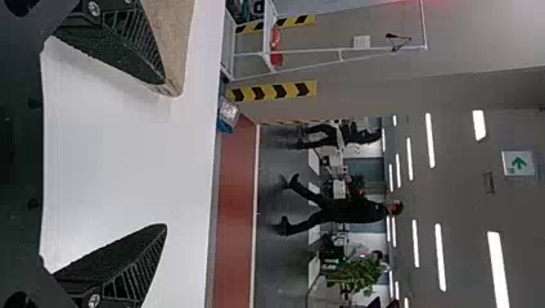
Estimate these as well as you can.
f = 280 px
<question>Find the depth of point 428,154. Use feet. Digits only.</question>
<answer>21.0</answer>
<question>Checking: how far is point 437,21 from point 428,154 in feet? Digits only.</question>
<answer>16.4</answer>
<question>Need depth of point 325,288 from the camera. Use feet. Digits only.</question>
<answer>26.7</answer>
<question>Give me the direct distance from point 325,288 to point 228,109. Use feet. Digits only.</question>
<answer>24.6</answer>
